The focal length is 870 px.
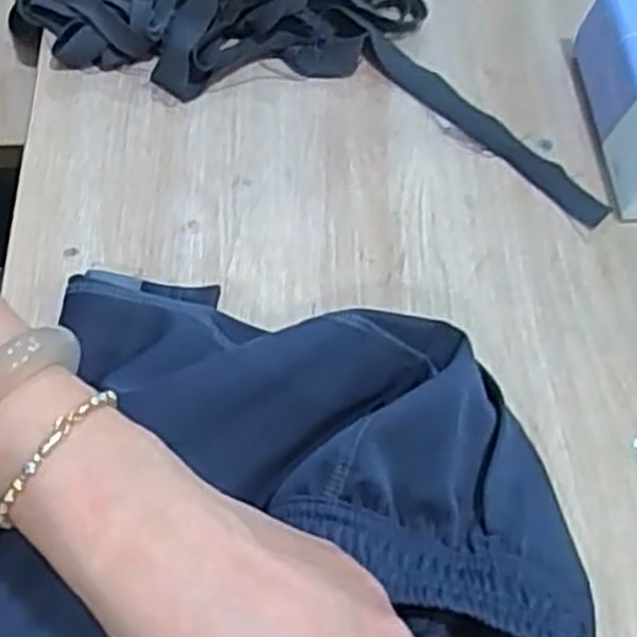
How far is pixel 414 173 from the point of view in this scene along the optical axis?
465 mm

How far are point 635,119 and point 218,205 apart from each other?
21.6 cm

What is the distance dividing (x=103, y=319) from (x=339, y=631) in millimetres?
168

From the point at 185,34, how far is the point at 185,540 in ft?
0.94

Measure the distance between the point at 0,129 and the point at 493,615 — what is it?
1.154 ft

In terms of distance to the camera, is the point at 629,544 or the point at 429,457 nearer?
the point at 429,457

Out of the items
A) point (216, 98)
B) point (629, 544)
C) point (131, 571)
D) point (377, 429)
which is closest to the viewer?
point (131, 571)

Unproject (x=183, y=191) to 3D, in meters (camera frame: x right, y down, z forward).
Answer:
(-0.069, -0.064, 0.434)

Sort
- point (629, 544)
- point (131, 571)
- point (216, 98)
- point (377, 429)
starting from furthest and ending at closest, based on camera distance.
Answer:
point (216, 98) > point (629, 544) > point (377, 429) > point (131, 571)

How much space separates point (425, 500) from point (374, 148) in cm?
19.2

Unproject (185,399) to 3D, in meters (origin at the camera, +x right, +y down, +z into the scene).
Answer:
(-0.055, 0.033, 0.359)

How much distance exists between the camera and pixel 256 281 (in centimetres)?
42.2

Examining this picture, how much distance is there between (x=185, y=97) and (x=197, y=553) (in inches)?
10.94

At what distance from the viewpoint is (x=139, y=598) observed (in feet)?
0.82

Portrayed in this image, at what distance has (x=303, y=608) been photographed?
0.865 ft

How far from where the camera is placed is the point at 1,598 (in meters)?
0.33

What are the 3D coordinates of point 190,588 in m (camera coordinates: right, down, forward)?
(-0.036, 0.074, 0.250)

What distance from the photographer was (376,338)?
1.263ft

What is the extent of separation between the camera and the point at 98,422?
25.9cm

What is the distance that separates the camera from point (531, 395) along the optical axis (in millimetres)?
430

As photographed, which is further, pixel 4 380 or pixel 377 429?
pixel 377 429

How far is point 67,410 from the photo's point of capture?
0.25 meters

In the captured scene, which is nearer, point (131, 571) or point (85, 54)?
point (131, 571)
